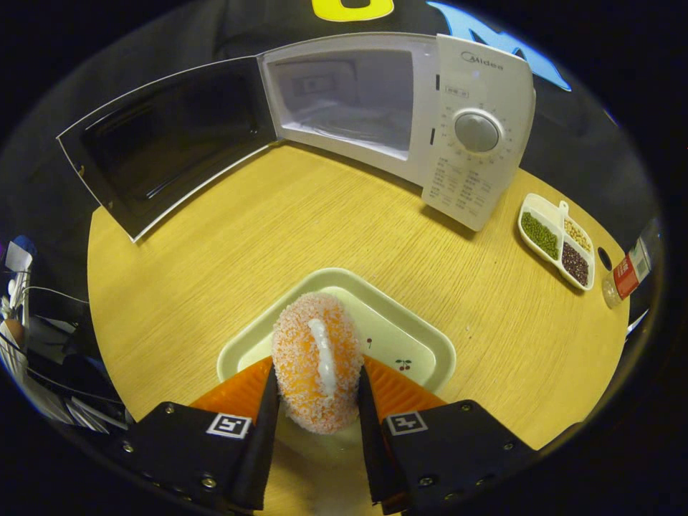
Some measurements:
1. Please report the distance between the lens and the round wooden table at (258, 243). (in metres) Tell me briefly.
About 0.23 m from the camera.
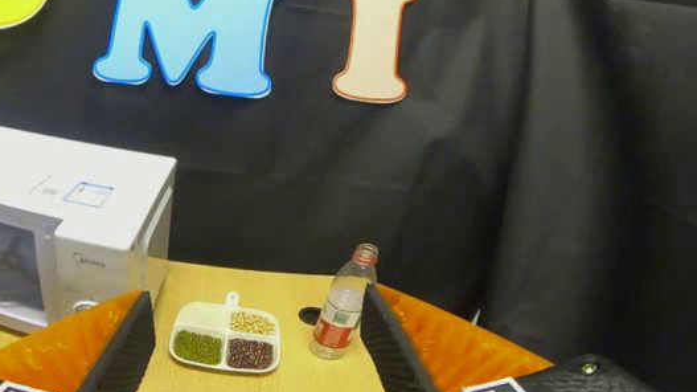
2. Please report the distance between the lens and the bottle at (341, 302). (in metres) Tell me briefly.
About 0.54 m from the camera.
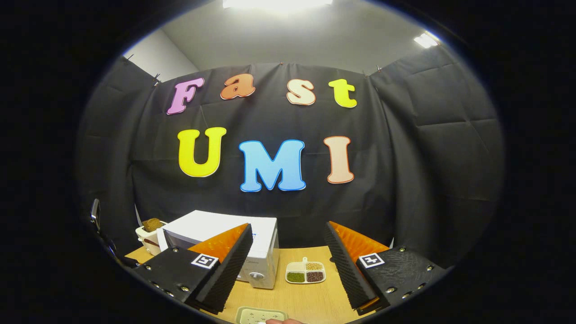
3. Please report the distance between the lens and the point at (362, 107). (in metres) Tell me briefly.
About 0.78 m from the camera.
